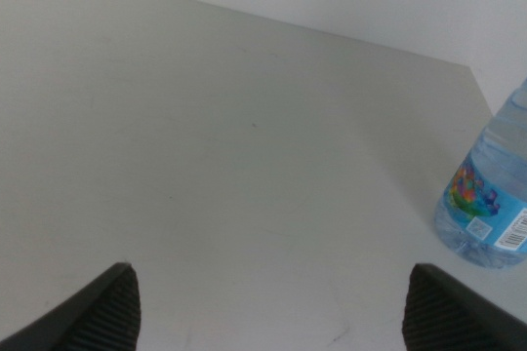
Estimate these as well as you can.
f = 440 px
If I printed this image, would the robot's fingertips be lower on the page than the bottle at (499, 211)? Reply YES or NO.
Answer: YES
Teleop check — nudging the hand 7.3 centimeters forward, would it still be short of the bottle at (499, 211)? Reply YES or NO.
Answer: YES
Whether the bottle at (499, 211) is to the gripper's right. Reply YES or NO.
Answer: YES
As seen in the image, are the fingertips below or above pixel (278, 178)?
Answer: below
